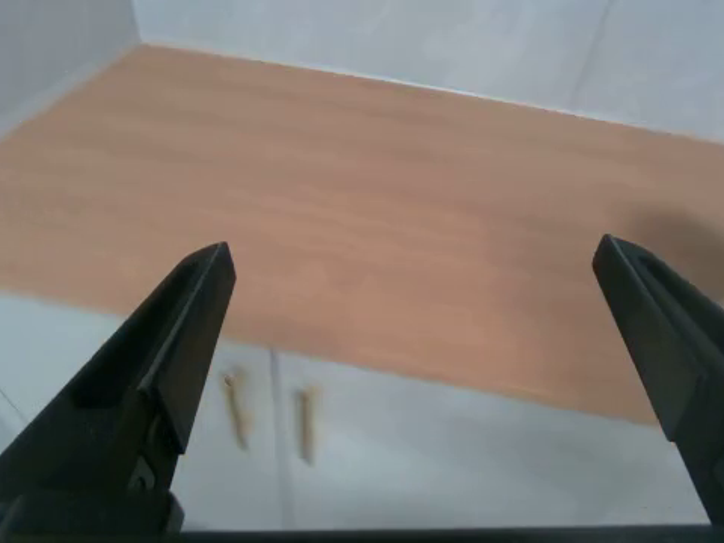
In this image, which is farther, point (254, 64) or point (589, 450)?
point (254, 64)

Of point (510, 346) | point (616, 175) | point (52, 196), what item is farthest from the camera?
point (616, 175)

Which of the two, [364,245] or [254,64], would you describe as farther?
[254,64]

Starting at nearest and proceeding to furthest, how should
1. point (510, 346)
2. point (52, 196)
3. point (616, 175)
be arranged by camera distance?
point (510, 346) < point (52, 196) < point (616, 175)

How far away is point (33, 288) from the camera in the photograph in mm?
451

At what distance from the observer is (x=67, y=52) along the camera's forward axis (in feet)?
2.35

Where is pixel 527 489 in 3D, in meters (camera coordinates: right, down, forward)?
(0.207, 0.272, 0.596)

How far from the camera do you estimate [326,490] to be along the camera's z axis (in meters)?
0.74

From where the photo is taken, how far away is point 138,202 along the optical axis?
1.769ft

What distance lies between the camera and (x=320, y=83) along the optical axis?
0.78 m

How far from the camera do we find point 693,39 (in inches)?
27.79

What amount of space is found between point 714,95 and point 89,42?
97.6 centimetres

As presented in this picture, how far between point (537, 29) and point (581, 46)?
7.3cm

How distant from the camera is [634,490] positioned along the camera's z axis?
0.55 metres

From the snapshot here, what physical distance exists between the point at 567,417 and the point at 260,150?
18.52 inches

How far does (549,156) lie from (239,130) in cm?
43.5

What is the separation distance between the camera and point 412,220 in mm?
555

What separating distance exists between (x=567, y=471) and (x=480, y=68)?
61.5cm

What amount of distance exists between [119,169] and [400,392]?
1.353ft

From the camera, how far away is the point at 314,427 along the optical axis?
1.816ft

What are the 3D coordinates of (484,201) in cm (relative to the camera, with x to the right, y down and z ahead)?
(15.2, -8.6, 59.8)

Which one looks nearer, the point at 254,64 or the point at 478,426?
the point at 478,426

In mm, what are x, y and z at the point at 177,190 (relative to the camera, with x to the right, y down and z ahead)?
(-207, -91, 558)
